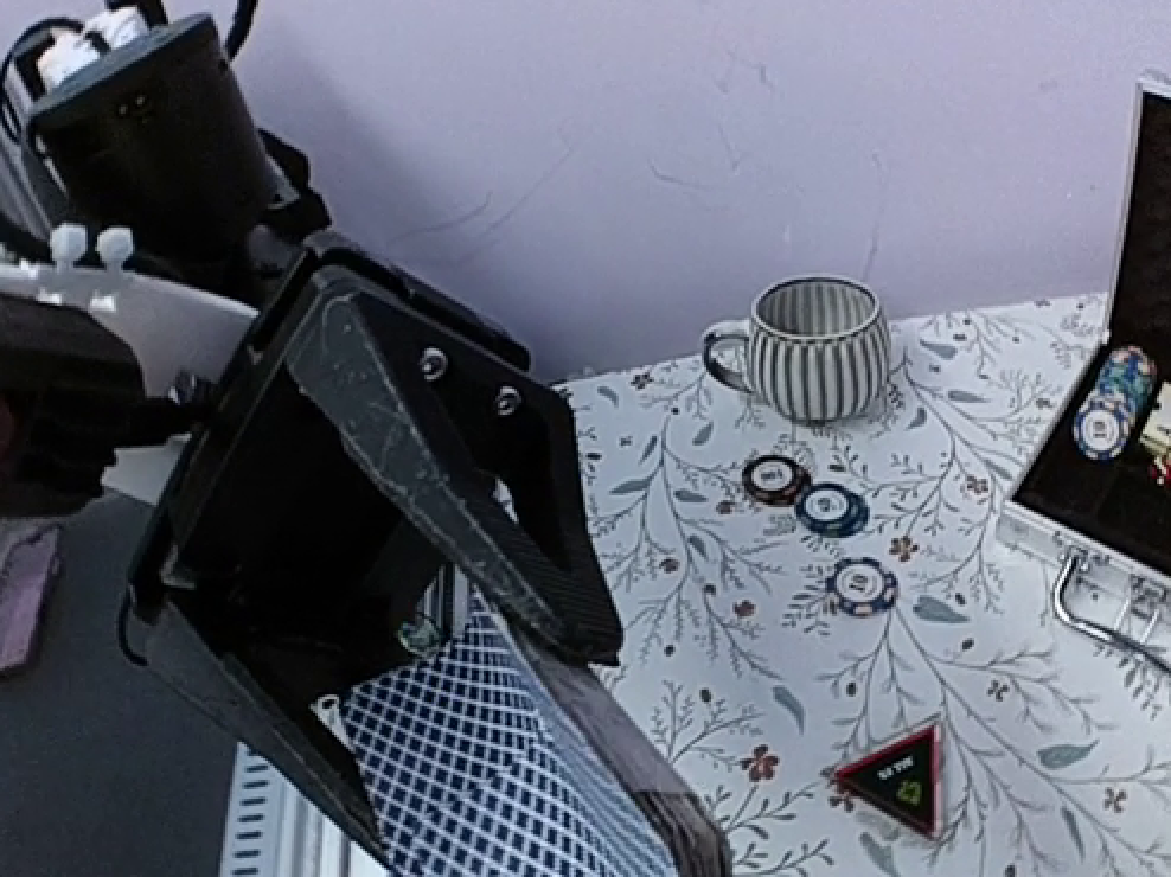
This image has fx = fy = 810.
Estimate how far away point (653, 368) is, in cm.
62.4
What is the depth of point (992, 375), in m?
0.564
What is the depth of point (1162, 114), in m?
0.373
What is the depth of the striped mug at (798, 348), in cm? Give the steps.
Actual size ≈ 12.6 cm
Opposite edges: (702, 348), (890, 348)
Apparent size = 890 - 702 = 188 px
Distance from the camera = focal length * actual size / apparent size = 810 * 12.6 / 188 = 54.3 cm
